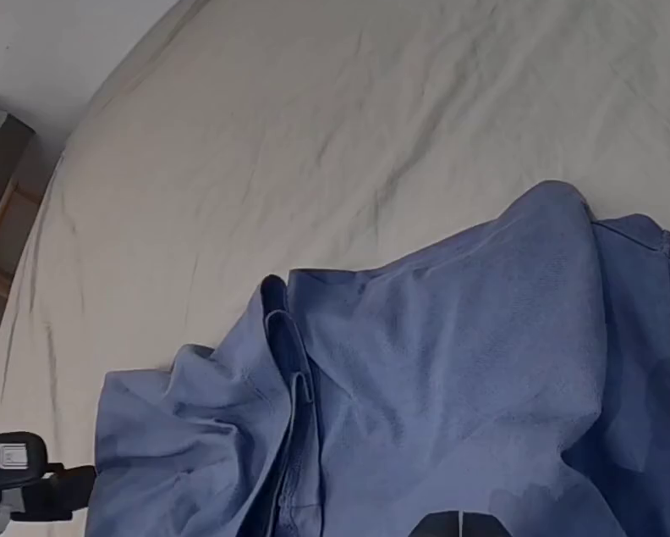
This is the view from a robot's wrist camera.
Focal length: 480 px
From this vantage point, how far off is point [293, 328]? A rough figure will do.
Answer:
The camera is 26 cm from point [293, 328].
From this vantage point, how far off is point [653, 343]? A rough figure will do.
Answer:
The camera is 15 cm from point [653, 343].
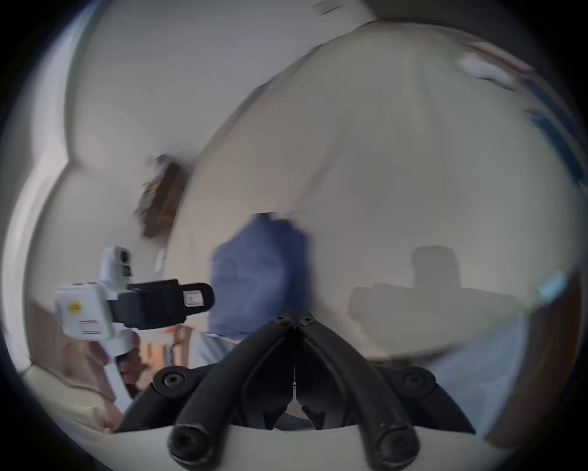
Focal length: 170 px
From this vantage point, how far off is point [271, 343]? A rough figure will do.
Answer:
The camera is 7 cm from point [271, 343].
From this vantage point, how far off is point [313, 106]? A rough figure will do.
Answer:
The camera is 43 cm from point [313, 106].
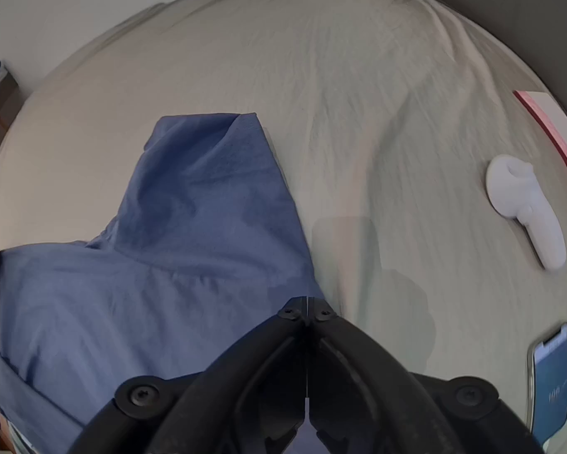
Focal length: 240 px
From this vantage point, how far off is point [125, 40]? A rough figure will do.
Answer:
The camera is 50 cm from point [125, 40].
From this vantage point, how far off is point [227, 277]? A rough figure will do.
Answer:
The camera is 19 cm from point [227, 277].
